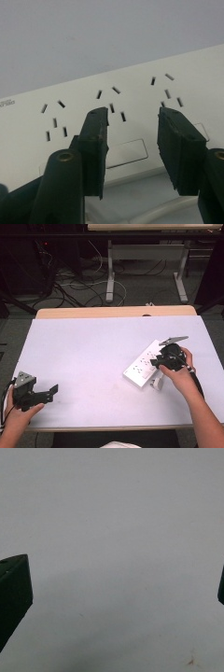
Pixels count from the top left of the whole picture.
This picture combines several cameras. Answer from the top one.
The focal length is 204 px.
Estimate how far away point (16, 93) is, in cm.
19.4
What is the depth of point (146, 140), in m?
0.141
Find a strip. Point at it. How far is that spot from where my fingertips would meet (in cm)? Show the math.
Where the fingertips would meet: at (131, 123), depth ≈ 11.2 cm
Strip: at (198, 70), depth ≈ 16.2 cm
Forward = object depth - fingertip depth = 16.2 - 11.2 = 5.0 cm
Right of the fingertips ≈ 5.8 cm
Down from the fingertips ≈ -4.0 cm
Total distance = sqrt(forward^2 + right^2 + down^2) = sqrt(5.0^2 + 5.8^2 + (-4.0)^2) = 8.6 cm
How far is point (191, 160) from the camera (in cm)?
7.2
